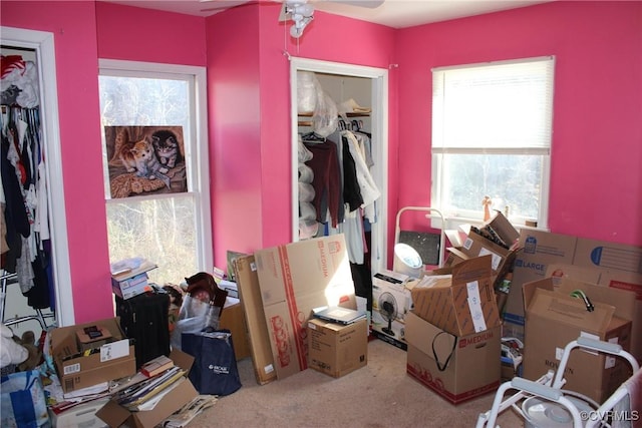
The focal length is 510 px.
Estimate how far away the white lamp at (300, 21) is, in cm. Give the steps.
Edge pixels: (297, 0), (297, 38)
True span ≈ 17.5 cm
Apparent span = 38 - 0 = 38 px
Distance from the camera = focal length * true span / apparent span = 510 * 17.5 / 38 = 234.9 cm
